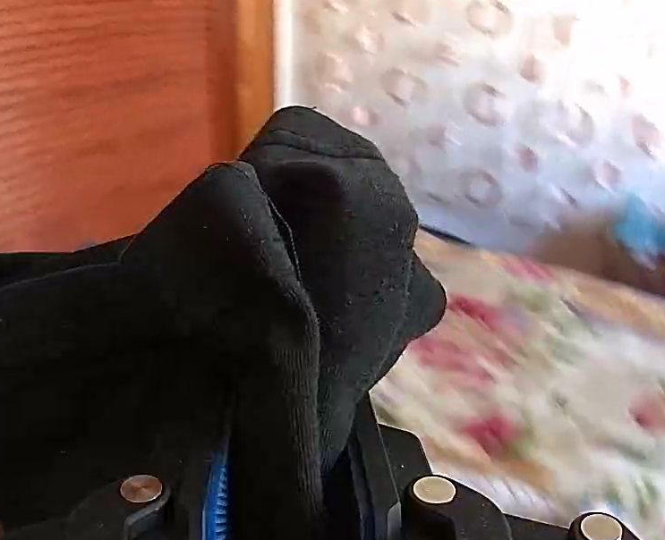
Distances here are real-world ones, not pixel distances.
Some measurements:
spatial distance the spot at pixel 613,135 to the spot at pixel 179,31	1.348 m
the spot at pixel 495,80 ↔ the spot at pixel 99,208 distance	1.333 m
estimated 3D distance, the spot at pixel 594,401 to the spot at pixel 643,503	0.229 m
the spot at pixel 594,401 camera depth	0.840 m
